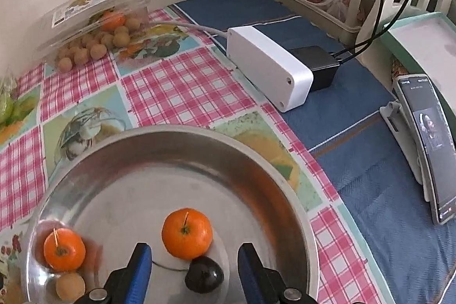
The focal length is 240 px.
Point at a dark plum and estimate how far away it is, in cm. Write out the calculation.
Pixel: (204, 275)
Endpoints: (188, 267), (220, 285)
Size in the image = sqrt((220 - 188)**2 + (285 - 267)**2) = 37 px
Physical size ~ 2.6 cm
Distance = focal length * physical size / size in the image = 240 * 2.6 / 37 = 16.9 cm
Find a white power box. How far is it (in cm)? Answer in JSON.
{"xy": [268, 66], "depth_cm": 20.8}
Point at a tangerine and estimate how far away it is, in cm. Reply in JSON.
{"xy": [187, 233], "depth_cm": 16.0}
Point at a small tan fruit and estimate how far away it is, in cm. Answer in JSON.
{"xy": [70, 286], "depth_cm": 16.4}
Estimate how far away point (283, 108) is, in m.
0.222
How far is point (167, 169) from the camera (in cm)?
21.0
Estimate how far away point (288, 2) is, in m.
0.360
